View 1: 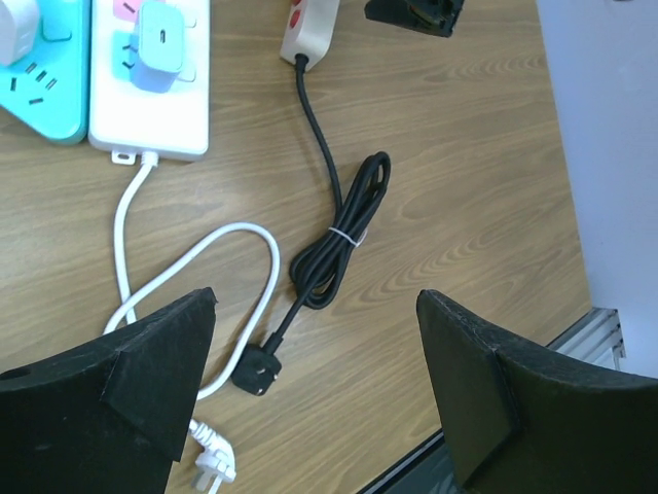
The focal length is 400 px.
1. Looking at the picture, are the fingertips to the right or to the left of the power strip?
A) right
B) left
A
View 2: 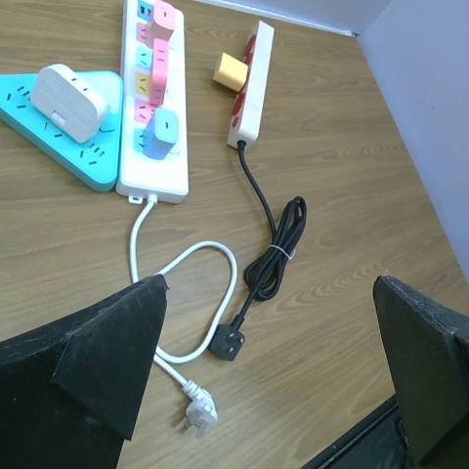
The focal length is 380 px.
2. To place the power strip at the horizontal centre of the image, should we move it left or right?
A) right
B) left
A
